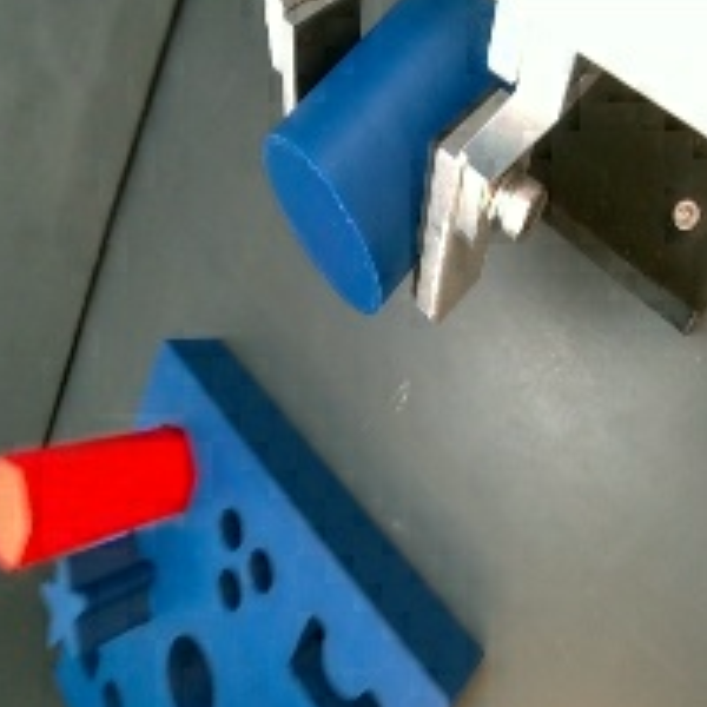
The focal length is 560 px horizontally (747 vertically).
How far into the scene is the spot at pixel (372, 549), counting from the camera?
I'd say 30.7 cm.
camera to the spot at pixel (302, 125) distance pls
About 12.4 cm.
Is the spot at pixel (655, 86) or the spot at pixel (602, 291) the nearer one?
The spot at pixel (655, 86) is the nearer one.
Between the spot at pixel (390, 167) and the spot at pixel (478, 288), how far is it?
About 17.9 cm, straight-line.
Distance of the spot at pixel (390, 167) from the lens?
Close to 12.3 cm.
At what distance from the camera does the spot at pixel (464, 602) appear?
Depth: 29.9 cm.
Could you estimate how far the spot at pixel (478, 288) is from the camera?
Roughly 29.3 cm from the viewpoint.
